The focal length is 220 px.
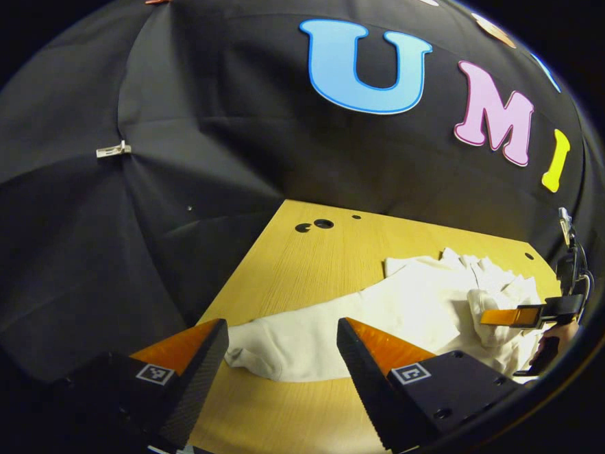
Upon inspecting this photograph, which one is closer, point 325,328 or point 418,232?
point 325,328

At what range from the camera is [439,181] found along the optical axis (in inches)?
22.60

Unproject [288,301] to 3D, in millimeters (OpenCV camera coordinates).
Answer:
(-21, 139, 341)

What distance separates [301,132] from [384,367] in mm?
596

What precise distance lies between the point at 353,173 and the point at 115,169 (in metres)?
0.67

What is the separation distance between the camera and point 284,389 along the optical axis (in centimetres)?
19.3

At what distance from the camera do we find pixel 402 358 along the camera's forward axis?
0.08m

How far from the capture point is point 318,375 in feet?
0.71

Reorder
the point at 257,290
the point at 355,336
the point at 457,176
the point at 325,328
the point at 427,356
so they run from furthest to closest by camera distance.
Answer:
1. the point at 457,176
2. the point at 257,290
3. the point at 325,328
4. the point at 355,336
5. the point at 427,356

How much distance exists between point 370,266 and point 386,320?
164 millimetres

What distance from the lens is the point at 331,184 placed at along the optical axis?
662 mm

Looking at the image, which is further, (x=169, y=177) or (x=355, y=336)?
(x=169, y=177)

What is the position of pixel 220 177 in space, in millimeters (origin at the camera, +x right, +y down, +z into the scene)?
(-242, -168, 603)

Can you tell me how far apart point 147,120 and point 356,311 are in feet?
2.28

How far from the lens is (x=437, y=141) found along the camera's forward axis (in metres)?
0.49

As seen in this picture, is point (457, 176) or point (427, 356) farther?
point (457, 176)

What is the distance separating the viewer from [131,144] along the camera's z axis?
1.333ft

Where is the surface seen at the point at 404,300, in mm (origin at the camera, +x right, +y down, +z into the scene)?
(188, 149, 348)

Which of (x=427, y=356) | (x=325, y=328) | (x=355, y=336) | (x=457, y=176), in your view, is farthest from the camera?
(x=457, y=176)

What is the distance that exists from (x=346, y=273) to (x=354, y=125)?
1.372 feet

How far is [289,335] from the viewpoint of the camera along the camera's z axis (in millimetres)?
274

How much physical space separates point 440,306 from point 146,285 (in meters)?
0.73

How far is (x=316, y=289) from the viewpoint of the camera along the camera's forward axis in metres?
0.38
